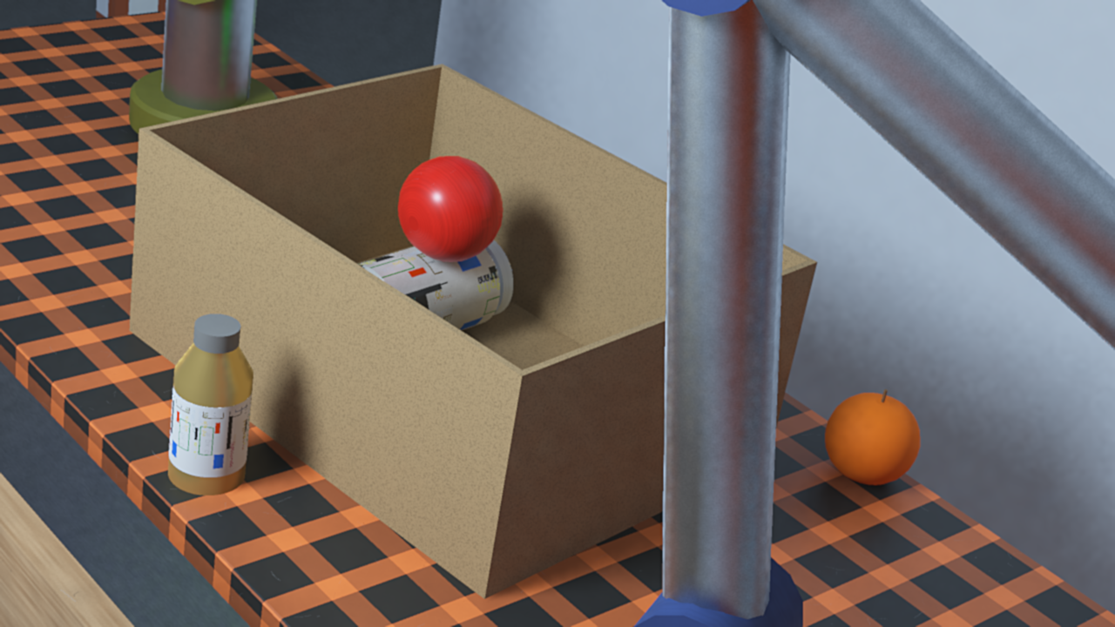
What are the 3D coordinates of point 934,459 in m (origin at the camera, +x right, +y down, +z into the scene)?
(0.373, 0.145, 1.827)

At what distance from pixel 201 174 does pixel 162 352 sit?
0.546ft

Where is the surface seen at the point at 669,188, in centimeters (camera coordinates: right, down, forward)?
(5.5, -6.2, 91.2)

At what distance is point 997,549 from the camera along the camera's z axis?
1339 millimetres

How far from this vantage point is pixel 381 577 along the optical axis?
119.9 cm

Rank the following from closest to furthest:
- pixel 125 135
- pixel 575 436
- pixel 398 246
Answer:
pixel 575 436 → pixel 398 246 → pixel 125 135

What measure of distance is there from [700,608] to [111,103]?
1017 mm

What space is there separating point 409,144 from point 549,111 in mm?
639

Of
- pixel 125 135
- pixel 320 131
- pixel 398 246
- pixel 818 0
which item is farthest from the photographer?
pixel 125 135

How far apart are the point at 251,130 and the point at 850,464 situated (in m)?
0.520

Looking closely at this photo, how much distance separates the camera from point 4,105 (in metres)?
1.743

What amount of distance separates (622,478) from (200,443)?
28.4cm

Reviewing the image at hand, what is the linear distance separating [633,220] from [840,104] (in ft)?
1.557

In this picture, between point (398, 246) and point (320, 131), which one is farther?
point (398, 246)

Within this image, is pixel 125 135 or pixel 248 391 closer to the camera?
pixel 248 391

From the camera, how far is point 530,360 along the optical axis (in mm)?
1469

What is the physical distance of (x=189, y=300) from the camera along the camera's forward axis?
4.435ft

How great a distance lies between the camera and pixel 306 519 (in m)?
1.243

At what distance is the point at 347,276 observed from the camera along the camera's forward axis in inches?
47.72

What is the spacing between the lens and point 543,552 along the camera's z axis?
1224 millimetres

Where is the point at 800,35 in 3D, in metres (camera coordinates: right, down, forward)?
(0.111, -0.128, 0.847)

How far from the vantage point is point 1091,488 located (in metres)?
1.690
